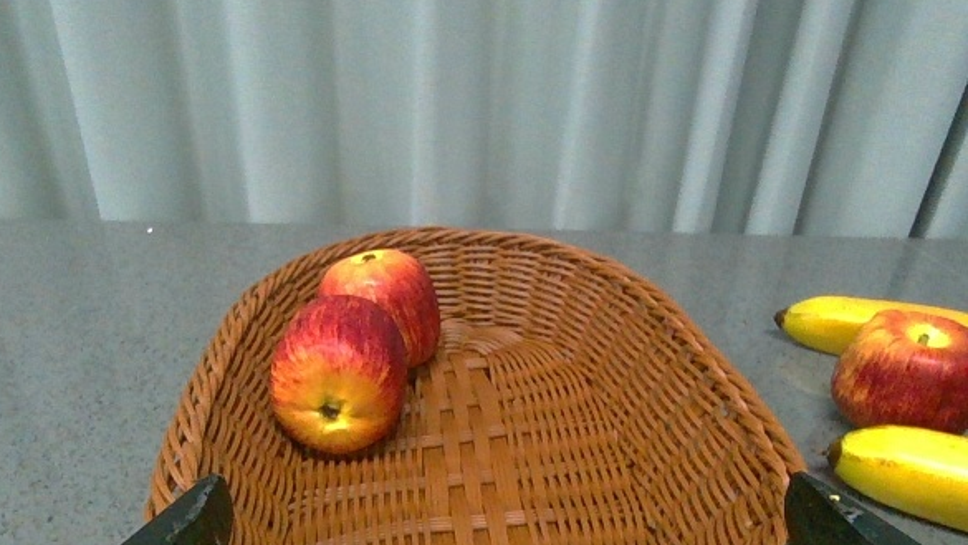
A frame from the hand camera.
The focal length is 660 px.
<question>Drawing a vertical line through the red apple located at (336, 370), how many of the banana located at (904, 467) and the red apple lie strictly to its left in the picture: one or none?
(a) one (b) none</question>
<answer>b</answer>
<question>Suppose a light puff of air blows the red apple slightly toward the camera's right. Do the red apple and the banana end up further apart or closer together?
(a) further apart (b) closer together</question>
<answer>b</answer>
